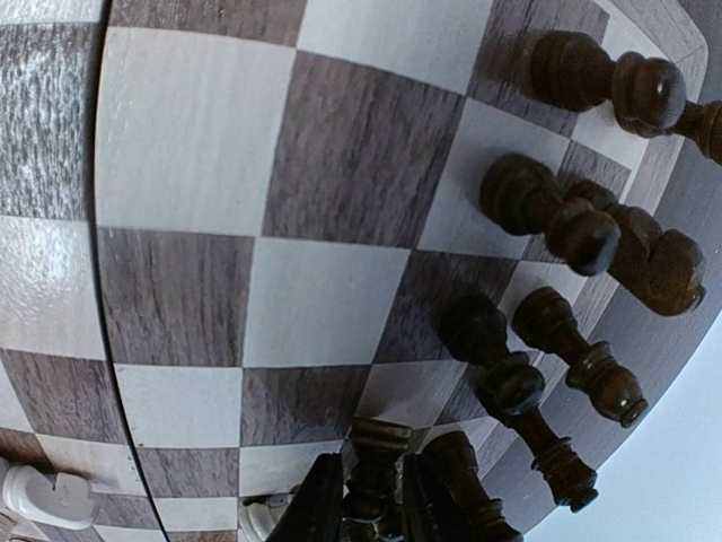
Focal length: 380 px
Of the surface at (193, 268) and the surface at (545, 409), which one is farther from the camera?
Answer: the surface at (545, 409)
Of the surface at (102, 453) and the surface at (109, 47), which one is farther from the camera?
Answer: the surface at (102, 453)
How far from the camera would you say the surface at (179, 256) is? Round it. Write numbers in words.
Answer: two inches
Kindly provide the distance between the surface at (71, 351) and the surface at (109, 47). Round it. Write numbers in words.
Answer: two inches
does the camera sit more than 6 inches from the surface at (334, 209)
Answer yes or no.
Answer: no
